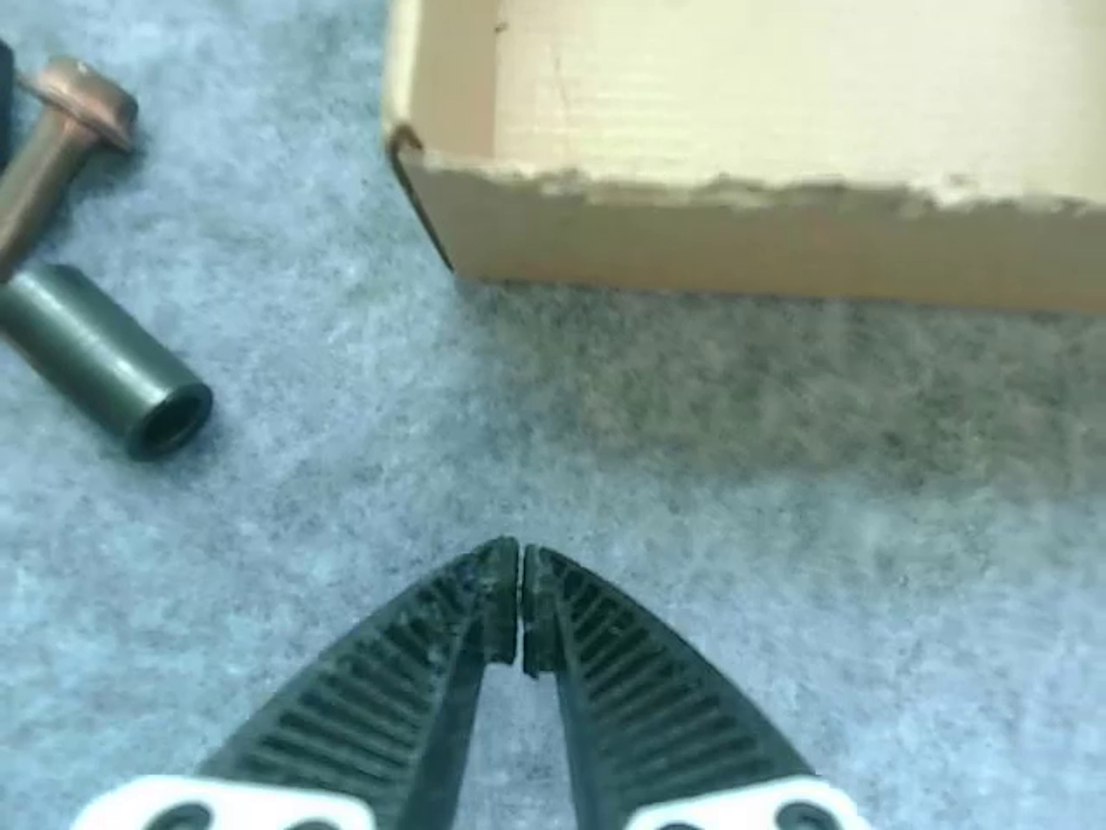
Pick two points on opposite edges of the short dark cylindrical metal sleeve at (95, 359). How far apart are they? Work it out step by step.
True span ≈ 1.6 cm
Edge pixels: (65, 393), (133, 319)
Apparent span = √((133 - 65)² + (393 - 319)²) = 100 px
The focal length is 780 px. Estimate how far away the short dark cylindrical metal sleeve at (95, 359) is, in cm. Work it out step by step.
Distance = focal length · true span / apparent span = 780 · 1.6 / 100 = 12.5 cm
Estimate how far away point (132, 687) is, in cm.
13.5
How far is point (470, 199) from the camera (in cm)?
10.5
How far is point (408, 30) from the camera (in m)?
0.096
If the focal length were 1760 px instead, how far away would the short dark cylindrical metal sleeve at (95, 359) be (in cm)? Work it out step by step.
Distance = focal length · true span / apparent span = 1760 · 1.6 / 100 = 28.2 cm
